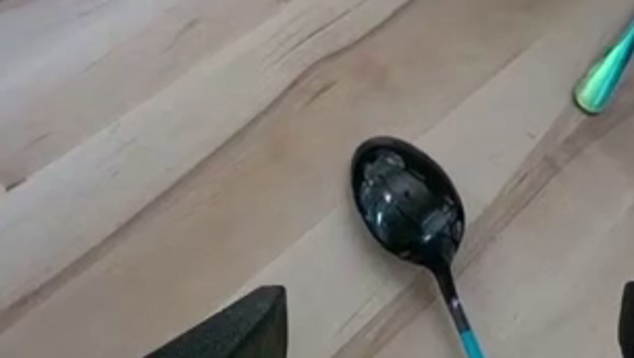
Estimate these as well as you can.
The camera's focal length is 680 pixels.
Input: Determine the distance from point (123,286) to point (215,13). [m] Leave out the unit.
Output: 0.128
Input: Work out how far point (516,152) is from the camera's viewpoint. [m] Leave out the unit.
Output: 0.301
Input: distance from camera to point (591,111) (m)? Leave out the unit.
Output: 0.309
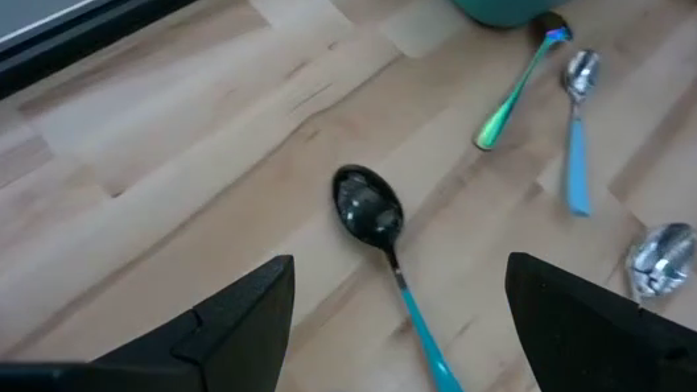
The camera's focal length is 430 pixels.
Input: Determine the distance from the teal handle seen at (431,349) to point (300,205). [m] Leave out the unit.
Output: 0.122
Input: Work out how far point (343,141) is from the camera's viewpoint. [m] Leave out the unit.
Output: 0.304
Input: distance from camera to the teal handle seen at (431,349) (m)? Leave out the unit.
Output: 0.257
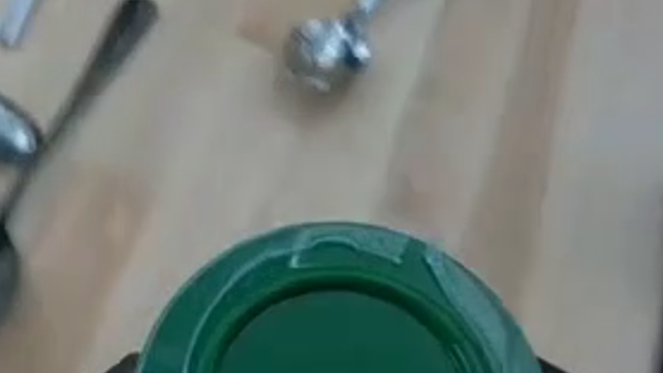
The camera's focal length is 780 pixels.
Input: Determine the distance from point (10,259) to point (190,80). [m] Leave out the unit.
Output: 0.120
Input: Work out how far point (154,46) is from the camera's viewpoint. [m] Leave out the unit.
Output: 0.368
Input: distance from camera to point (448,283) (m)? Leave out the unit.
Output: 0.085
